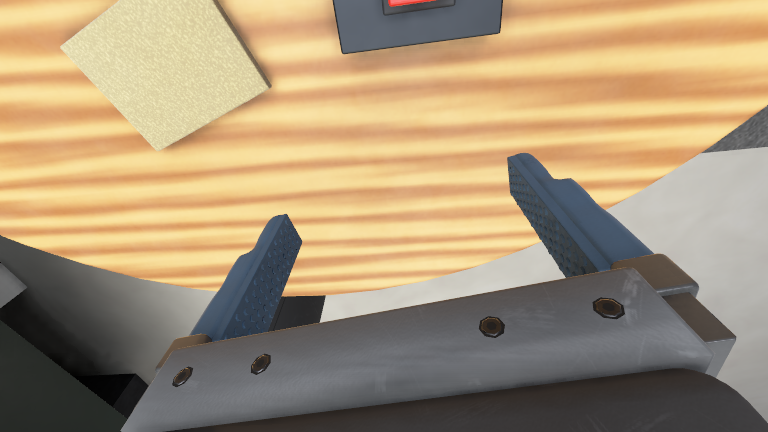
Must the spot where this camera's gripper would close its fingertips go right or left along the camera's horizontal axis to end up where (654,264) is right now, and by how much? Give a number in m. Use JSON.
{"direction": "right", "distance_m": 0.058}

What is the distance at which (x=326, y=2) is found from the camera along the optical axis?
0.26 metres

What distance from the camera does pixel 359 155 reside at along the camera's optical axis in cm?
33.6

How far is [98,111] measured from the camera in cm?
31.5

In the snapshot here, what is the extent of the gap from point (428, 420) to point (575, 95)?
0.34 m

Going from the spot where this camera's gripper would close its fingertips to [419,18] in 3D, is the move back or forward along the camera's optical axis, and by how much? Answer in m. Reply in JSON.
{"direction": "forward", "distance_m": 0.085}

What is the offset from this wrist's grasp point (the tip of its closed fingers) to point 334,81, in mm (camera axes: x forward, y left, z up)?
(140, 53, 123)

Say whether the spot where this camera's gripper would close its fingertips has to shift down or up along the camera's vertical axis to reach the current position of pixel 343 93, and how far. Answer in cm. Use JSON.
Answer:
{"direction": "up", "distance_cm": 11.4}

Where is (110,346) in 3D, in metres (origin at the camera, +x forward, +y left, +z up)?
(1.855, 1.663, -0.794)

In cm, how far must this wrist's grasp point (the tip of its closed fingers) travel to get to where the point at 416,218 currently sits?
23.0

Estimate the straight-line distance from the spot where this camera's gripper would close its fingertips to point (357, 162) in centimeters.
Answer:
19.7

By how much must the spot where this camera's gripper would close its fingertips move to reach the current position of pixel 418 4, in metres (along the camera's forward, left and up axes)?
(0.070, -0.020, 0.149)

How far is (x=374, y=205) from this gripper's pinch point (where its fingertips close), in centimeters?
21.9

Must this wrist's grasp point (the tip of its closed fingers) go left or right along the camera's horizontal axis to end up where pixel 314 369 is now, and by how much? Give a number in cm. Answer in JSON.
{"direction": "left", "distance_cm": 2.0}

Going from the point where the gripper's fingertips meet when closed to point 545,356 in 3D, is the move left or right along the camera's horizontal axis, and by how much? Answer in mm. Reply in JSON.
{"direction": "right", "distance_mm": 22}

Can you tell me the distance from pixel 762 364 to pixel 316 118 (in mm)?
2961

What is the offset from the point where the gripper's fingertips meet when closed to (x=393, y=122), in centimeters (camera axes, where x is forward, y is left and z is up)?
(16.1, -0.4, 9.0)

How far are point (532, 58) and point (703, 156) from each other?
51.91 inches

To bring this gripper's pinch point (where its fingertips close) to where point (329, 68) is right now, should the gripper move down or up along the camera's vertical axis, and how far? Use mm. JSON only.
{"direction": "up", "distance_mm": 133}

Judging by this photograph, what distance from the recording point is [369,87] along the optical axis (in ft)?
0.97
